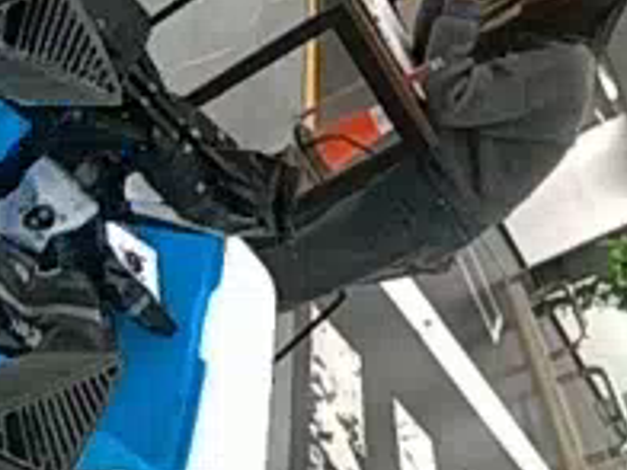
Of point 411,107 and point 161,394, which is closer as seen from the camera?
point 161,394

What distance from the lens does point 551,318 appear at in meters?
7.03

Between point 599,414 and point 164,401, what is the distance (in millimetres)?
7249

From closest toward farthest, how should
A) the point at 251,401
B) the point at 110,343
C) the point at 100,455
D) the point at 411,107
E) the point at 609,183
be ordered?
the point at 100,455
the point at 110,343
the point at 251,401
the point at 411,107
the point at 609,183

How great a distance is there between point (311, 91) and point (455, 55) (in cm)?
318.8

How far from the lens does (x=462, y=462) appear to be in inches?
138.03

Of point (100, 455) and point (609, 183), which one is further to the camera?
point (609, 183)

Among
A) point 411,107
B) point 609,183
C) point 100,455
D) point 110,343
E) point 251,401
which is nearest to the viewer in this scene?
point 100,455

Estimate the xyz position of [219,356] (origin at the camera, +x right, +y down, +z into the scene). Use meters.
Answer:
(-0.093, 0.121, 0.700)

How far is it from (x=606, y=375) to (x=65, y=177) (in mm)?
7318

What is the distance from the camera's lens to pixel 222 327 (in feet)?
2.39

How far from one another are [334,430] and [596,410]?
519.9 centimetres

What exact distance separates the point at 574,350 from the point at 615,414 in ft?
2.45

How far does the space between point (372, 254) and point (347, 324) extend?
1.67 meters

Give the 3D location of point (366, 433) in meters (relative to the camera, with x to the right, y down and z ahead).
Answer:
(0.217, 0.801, 2.811)

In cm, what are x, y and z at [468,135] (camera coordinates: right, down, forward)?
(32.9, -21.0, 145.1)

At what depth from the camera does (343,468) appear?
8.316ft

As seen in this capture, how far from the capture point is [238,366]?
726 millimetres

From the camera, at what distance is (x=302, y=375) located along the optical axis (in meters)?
2.61

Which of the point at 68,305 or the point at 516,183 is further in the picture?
the point at 516,183

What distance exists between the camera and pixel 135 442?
0.48 m

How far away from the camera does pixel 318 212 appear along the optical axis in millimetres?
1531

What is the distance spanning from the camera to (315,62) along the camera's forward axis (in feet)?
15.14
